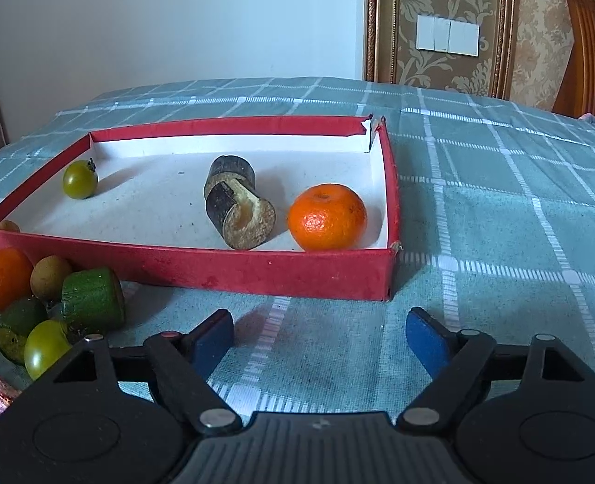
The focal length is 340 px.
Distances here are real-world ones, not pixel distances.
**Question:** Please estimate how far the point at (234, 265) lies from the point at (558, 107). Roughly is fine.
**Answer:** The segment joining the point at (234, 265) and the point at (558, 107) has a length of 1.11 m.

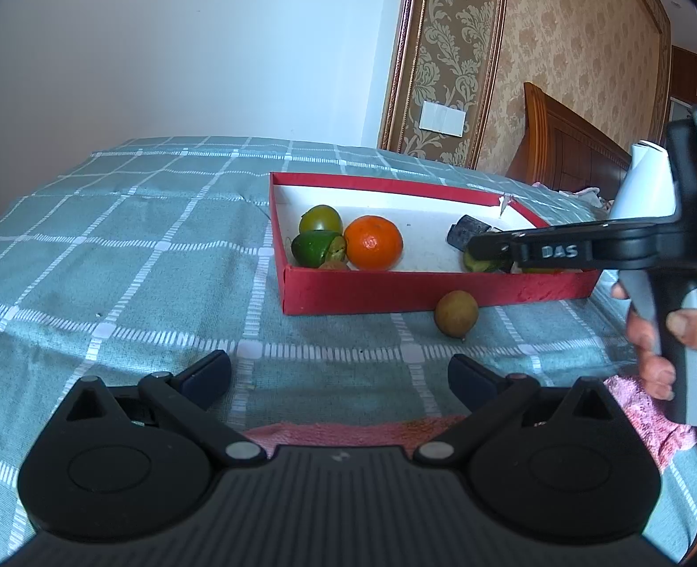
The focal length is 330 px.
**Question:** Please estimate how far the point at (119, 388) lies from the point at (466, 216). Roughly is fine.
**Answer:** The segment joining the point at (119, 388) and the point at (466, 216) has a length of 0.30 m.

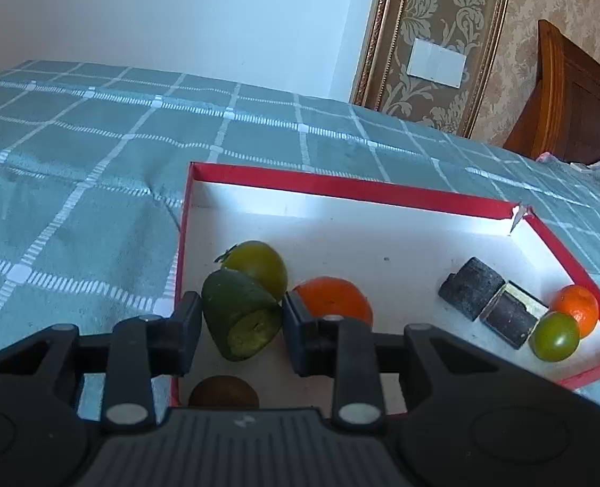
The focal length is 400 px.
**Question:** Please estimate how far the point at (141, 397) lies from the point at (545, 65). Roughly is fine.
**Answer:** The segment joining the point at (141, 397) and the point at (545, 65) has a length of 1.30 m.

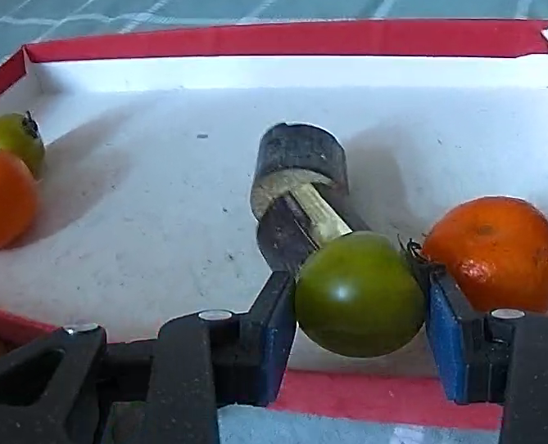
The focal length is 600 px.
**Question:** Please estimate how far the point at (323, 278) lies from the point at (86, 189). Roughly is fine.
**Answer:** The segment joining the point at (323, 278) and the point at (86, 189) has a length of 0.18 m.

